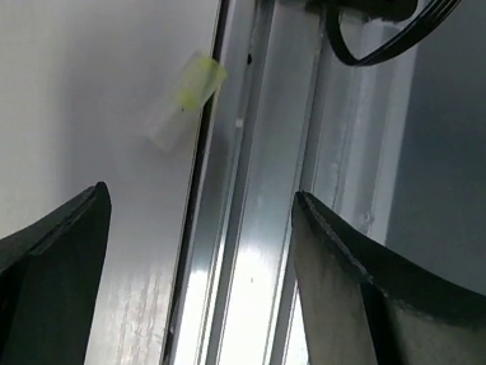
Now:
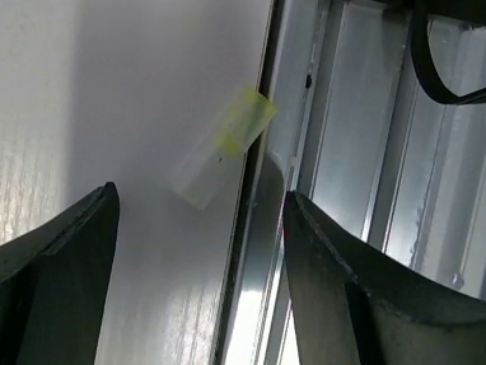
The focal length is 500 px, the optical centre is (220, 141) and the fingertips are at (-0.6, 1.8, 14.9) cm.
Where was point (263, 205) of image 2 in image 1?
[215, 157]
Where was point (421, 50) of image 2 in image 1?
[335, 30]
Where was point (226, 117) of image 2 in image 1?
[186, 77]
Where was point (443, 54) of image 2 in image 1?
[351, 40]
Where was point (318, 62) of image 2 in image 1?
[256, 45]
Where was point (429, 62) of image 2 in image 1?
[341, 41]
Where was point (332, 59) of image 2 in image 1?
[267, 42]
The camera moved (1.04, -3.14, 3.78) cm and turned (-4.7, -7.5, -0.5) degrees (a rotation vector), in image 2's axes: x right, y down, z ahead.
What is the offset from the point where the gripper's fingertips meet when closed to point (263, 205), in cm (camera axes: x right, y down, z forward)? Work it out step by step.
In image 1: (215, 157)
Lens distortion: small
Without the rotation = (215, 157) rotated by (4.7, 7.5, 0.5) degrees = (281, 116)
Disparity in y = 116 − 205 = -89 px
Pixels from centre = 116 − 141 = -25 px
Depth = (focal length × move down − pixels from centre × move ahead) ÷ disparity = (500 × (-3.14) − (-25) × 3.78) ÷ (-89) = (-1570 − (-94.5)) ÷ (-89) = -1475.5 ÷ (-89) = 16.6 cm
Right of the camera = (x − centre x) × depth ÷ focal length = (263 − 220) × 16.6 ÷ 500 = 1.4 cm
Down from the camera = (y − centre y) × depth ÷ focal length = (205 − 141) × 16.6 ÷ 500 = 2.1 cm
From the fingertips = (right, down, depth) − fingertips = (1.4, 2.1, 16.6) − (-0.6, 1.8, 14.9) = (2.0, 0.3, 1.7) cm
Between the fingers? maybe
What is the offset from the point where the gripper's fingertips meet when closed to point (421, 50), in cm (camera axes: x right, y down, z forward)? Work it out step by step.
In image 1: (335, 30)
Lens distortion: small
Without the rotation = (335, 30) rotated by (4.7, 7.5, 0.5) degrees = (411, -18)
Disparity in y = -18 − 50 = -68 px
Pixels from centre = -18 − 141 = -159 px
Depth = (focal length × move down − pixels from centre × move ahead) ÷ disparity = (500 × (-3.14) − (-159) × 3.78) ÷ (-68) = (-1570 − (-601.02)) ÷ (-68) = -968.98 ÷ (-68) = 14.2 cm
Right of the camera = (x − centre x) × depth ÷ focal length = (421 − 220) × 14.2 ÷ 500 = 5.7 cm
Down from the camera = (y − centre y) × depth ÷ focal length = (50 − 141) × 14.2 ÷ 500 = -2.6 cm
From the fingertips = (right, down, depth) − fingertips = (5.7, -2.6, 14.2) − (-0.6, 1.8, 14.9) = (6.3, -4.4, -0.7) cm
Between the fingers? no
